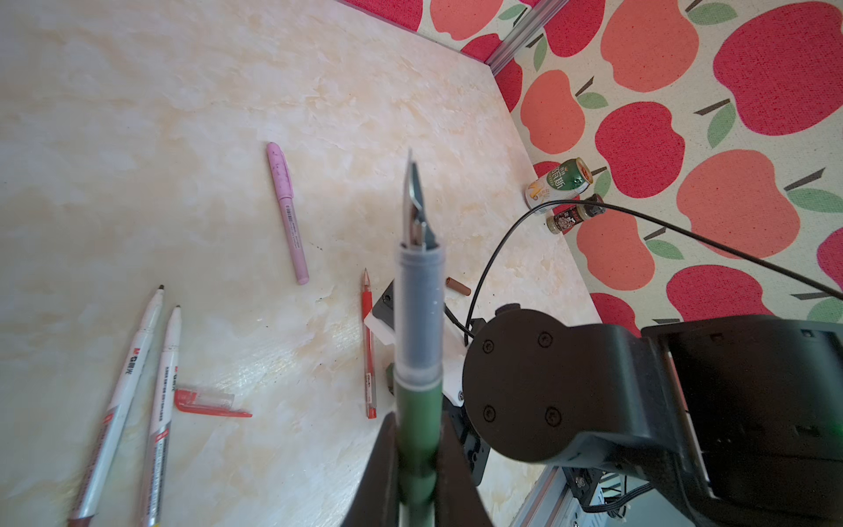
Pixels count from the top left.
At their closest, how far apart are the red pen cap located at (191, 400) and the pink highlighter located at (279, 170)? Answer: 9.7 centimetres
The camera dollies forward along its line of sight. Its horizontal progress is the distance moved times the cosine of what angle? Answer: 46°
